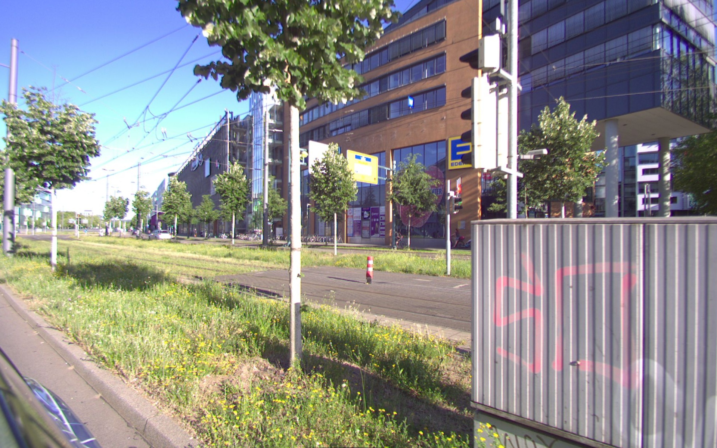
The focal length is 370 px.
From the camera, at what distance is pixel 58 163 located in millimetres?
10861

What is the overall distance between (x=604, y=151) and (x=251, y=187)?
22568 mm

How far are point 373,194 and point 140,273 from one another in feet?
110

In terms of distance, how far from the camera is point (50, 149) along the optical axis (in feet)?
35.0

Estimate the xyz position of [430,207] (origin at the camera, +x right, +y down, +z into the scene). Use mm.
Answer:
(6538, -1286, 31469)

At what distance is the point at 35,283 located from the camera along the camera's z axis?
8744 mm

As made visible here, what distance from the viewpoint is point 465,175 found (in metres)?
34.9

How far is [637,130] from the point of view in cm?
3129

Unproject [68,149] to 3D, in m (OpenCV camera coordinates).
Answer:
(-8.38, -2.10, 10.96)

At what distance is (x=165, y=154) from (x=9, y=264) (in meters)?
13.2

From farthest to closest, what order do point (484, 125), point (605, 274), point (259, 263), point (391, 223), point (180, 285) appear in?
point (391, 223), point (259, 263), point (605, 274), point (180, 285), point (484, 125)

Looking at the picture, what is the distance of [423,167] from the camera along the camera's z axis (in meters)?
31.6

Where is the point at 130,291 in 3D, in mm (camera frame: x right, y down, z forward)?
(-4558, 1377, 7638)

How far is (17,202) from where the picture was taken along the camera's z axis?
18.9m

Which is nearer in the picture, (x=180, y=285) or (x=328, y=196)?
(x=180, y=285)

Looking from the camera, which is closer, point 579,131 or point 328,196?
point 579,131

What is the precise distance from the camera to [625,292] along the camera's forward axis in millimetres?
10117

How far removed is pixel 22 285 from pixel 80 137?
15.6 ft

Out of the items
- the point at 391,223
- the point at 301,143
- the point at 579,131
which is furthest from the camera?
the point at 391,223

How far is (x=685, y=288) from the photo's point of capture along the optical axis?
10.4 metres

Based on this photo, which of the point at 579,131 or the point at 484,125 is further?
the point at 579,131

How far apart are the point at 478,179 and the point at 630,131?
42.0 ft

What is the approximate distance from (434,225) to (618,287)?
31700 mm
